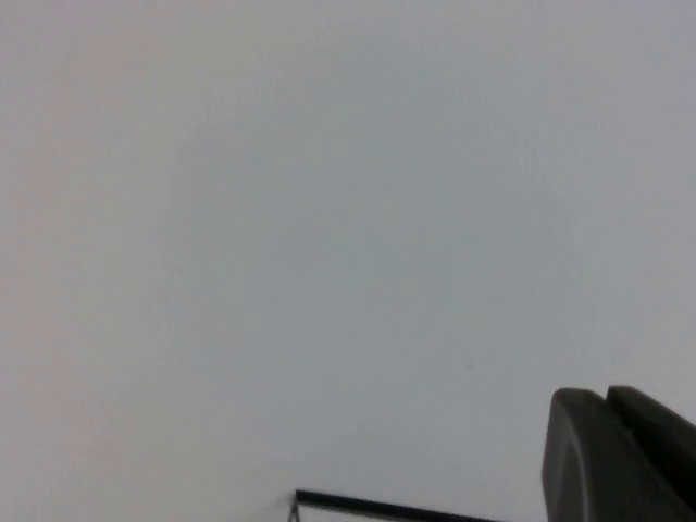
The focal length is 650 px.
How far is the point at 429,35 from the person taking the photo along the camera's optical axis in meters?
0.411

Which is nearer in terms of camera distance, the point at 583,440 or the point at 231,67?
the point at 583,440

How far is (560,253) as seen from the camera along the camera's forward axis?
430mm

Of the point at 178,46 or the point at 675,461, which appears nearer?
the point at 675,461

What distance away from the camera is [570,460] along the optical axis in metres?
0.099

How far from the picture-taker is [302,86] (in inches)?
16.31

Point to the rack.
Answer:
[381,507]

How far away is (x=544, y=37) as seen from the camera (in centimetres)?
41.3

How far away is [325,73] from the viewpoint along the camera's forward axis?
1.357ft

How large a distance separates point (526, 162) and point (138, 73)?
0.824 ft

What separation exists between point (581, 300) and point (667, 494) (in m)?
0.375

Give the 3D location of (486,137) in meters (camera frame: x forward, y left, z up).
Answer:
(0.420, -0.091, 0.084)

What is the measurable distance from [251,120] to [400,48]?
0.340 feet

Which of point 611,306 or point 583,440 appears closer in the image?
point 583,440

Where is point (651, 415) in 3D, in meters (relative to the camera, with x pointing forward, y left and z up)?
(0.098, -0.046, -0.022)

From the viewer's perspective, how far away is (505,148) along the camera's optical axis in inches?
16.59

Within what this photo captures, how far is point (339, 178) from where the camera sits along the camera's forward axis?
1.382 ft

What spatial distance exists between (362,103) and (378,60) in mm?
28
